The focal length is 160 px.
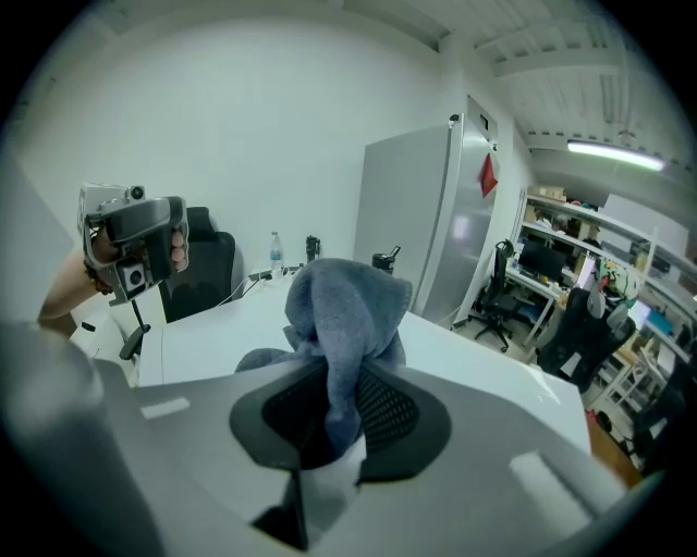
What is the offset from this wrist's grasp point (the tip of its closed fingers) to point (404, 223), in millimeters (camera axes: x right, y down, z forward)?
(241, -270, 530)

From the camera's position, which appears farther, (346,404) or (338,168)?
(338,168)

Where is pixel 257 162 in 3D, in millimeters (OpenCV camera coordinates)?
(-478, -605, 705)

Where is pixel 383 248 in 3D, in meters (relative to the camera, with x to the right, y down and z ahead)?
(0.173, -0.132, 0.764)

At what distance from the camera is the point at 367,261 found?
890mm

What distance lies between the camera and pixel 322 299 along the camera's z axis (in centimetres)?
9.1

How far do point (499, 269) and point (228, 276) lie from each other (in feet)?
7.578

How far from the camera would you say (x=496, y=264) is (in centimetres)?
146.1

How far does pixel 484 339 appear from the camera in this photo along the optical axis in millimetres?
1500

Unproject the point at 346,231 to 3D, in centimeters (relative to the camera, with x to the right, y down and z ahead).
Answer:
(-0.5, -29.2, 103.7)

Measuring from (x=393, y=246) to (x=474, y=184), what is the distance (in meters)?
0.409

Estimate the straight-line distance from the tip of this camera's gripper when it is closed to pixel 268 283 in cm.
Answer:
73.5

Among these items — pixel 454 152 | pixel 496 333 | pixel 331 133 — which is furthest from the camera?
pixel 496 333

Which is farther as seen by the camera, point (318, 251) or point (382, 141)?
point (318, 251)

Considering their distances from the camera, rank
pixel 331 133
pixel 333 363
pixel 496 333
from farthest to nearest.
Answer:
pixel 496 333, pixel 331 133, pixel 333 363

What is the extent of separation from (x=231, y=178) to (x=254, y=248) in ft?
1.355

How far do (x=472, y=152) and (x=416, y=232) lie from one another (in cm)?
35.5

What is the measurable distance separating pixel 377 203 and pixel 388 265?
43.4cm

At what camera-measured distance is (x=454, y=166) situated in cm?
41.0

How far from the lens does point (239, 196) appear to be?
74.4 cm

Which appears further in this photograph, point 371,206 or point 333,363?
point 371,206

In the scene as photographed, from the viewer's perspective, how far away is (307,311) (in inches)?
3.91

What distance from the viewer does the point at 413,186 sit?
1.859 ft

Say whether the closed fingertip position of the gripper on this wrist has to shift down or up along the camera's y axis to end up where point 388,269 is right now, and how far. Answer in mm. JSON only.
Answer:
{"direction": "up", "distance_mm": 74}

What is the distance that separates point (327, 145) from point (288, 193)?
0.355 meters

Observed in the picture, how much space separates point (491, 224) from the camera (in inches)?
48.32

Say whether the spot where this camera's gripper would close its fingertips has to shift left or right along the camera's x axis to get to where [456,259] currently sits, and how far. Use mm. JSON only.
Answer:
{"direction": "right", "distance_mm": 449}
